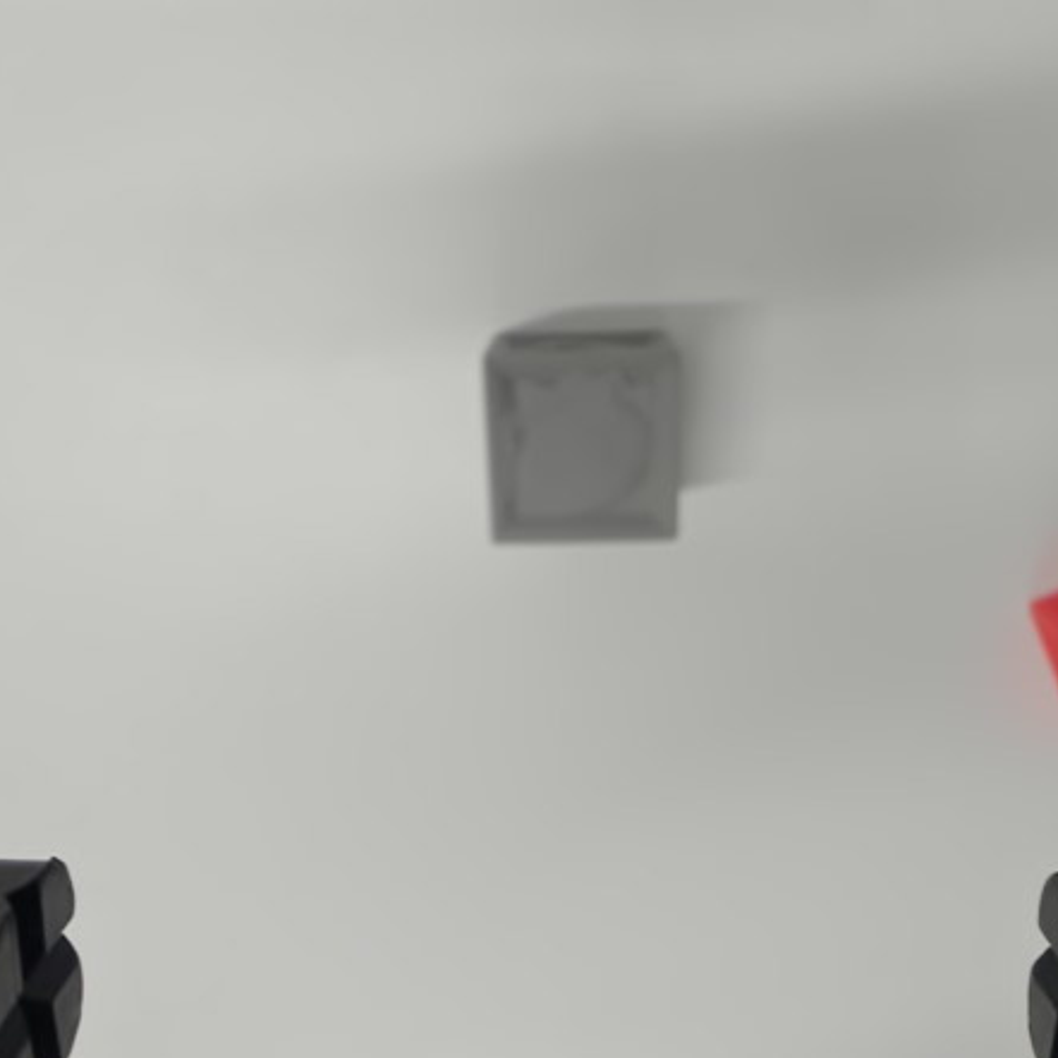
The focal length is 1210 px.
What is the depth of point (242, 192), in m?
0.371
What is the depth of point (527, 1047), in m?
0.458
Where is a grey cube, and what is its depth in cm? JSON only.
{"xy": [580, 400], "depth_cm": 33.5}
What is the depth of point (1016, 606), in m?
0.405
